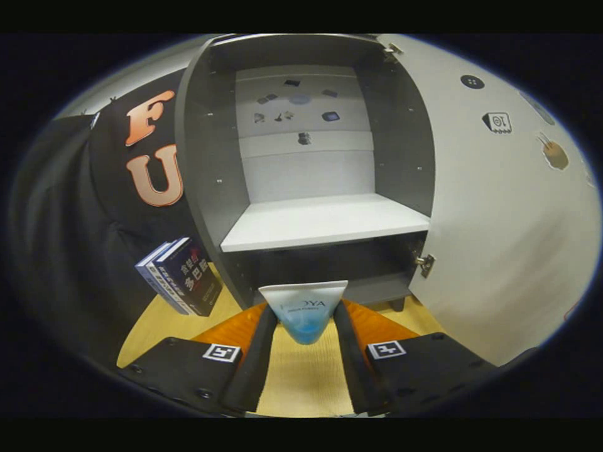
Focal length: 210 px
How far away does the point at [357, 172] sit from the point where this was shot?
Around 22.1 in.

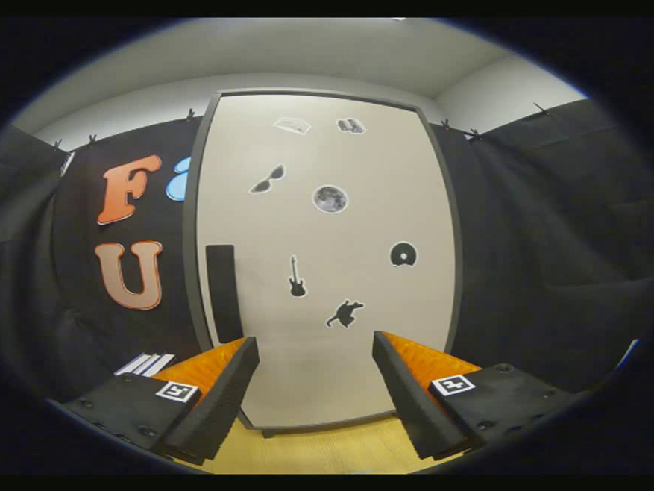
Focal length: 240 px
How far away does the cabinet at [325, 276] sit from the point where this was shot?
Around 12.4 in.

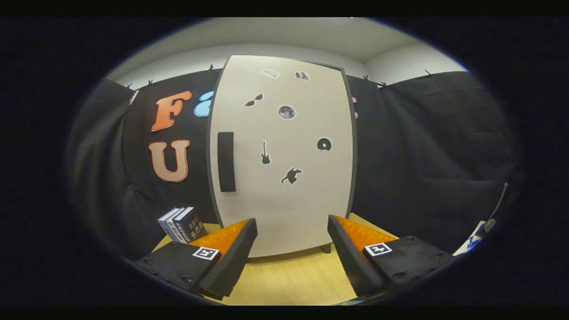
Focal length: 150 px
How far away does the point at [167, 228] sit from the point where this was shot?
Around 16.4 in.

